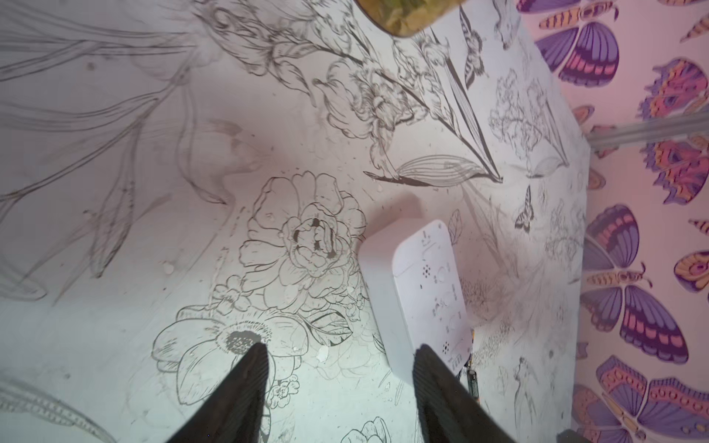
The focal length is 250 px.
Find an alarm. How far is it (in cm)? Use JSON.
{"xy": [421, 292], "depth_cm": 20.0}
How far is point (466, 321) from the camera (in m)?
0.236
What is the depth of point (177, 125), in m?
0.148
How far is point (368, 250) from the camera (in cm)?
21.1
